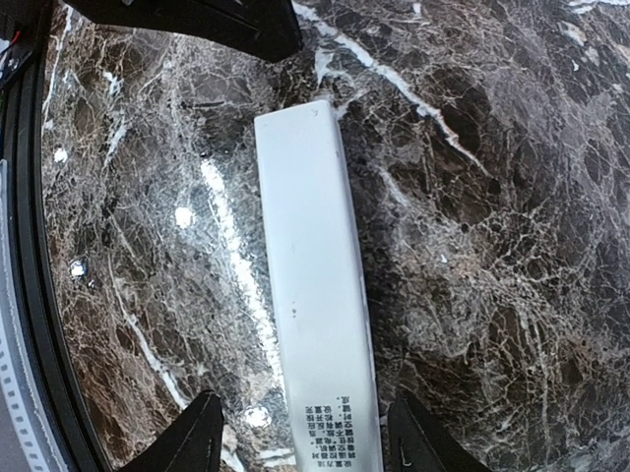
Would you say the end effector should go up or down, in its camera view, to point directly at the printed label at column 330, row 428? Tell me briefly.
Down, in the camera frame.
